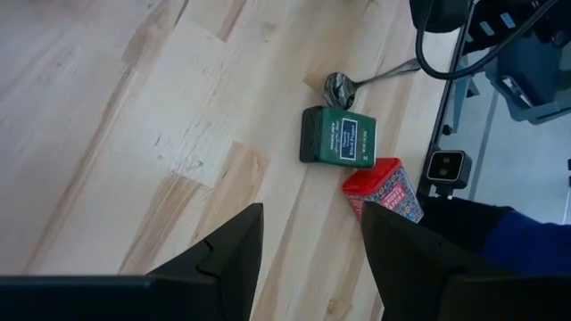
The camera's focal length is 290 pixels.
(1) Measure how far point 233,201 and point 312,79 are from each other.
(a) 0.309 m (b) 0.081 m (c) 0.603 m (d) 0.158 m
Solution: d
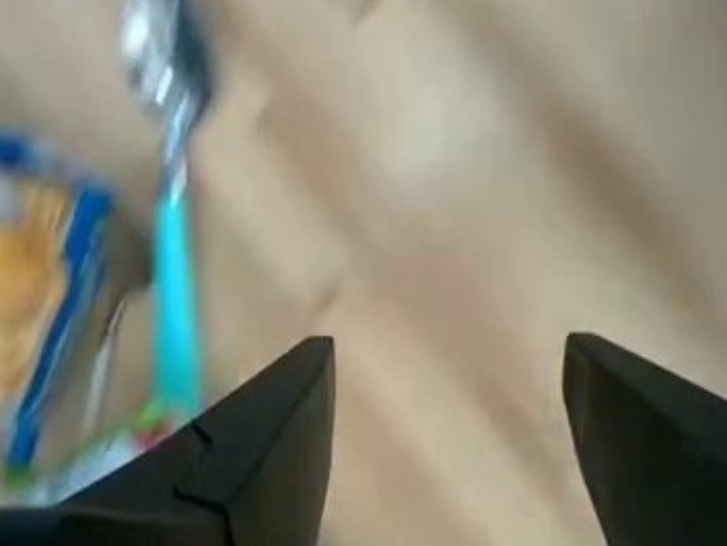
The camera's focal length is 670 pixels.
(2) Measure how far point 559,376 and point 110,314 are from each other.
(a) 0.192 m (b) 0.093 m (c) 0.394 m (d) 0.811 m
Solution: a
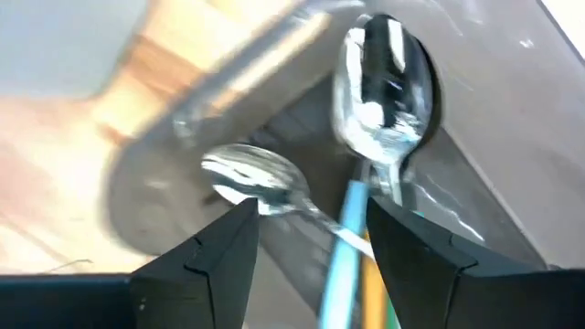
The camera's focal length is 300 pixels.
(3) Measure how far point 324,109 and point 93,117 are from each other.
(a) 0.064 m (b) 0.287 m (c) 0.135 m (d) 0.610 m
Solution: c
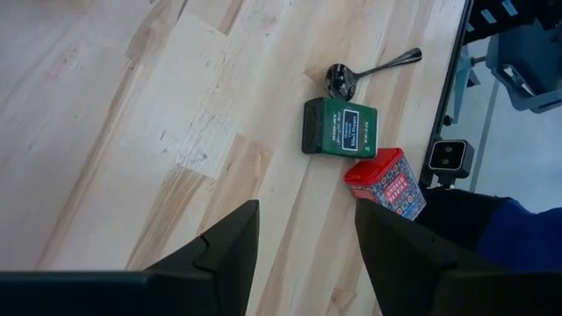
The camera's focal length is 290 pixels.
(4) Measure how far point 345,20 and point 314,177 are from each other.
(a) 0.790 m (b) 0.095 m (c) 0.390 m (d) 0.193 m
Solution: d
